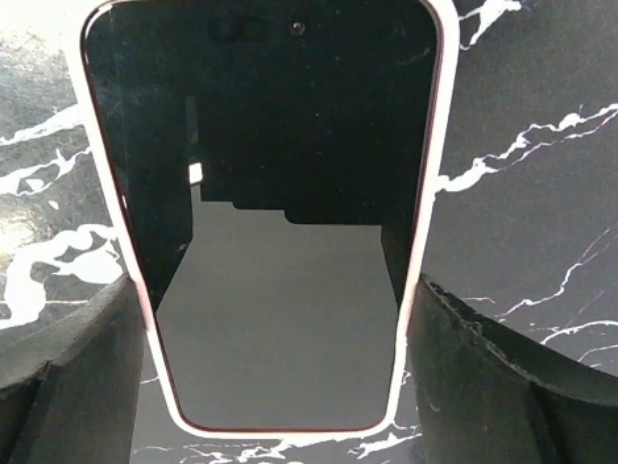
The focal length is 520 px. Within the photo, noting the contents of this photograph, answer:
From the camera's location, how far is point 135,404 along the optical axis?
126mm

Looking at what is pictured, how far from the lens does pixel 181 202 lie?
0.392 ft

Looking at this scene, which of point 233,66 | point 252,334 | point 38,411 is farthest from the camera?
point 252,334

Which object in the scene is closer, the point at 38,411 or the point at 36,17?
the point at 38,411

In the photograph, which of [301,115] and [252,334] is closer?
[301,115]

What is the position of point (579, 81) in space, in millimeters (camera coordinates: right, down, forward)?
(61, -34, 118)

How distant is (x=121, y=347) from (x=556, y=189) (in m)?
0.115

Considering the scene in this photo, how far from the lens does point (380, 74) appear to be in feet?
0.332

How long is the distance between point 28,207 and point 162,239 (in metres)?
0.038

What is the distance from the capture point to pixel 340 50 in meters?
0.098

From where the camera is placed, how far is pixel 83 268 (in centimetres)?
14.5

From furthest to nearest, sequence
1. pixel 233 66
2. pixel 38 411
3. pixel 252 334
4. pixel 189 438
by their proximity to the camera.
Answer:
pixel 189 438 → pixel 252 334 → pixel 233 66 → pixel 38 411

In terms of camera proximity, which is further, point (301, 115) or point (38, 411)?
point (301, 115)

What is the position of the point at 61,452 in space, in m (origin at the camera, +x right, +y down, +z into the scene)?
(-0.041, 0.036, 0.084)

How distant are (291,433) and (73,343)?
10.9 centimetres

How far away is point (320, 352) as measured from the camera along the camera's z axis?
0.153 metres

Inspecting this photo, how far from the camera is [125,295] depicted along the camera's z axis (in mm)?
121

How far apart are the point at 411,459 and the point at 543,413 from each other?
0.557 ft

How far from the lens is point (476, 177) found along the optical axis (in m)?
0.133

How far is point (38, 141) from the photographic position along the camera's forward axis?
119mm

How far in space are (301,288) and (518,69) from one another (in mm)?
74

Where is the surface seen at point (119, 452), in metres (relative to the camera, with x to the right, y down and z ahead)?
(-0.042, 0.049, 0.113)

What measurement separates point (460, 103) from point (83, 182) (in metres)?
0.094
